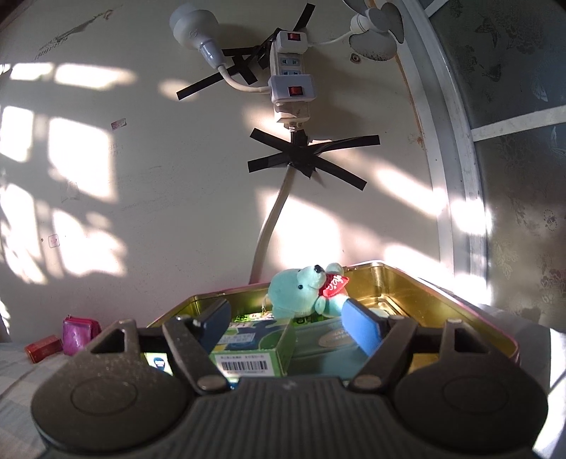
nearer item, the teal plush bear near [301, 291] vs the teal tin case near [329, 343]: the teal tin case
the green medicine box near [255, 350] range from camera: 18.2 cm
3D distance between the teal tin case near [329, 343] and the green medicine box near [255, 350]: 8.5 cm
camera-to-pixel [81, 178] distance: 36.1 cm
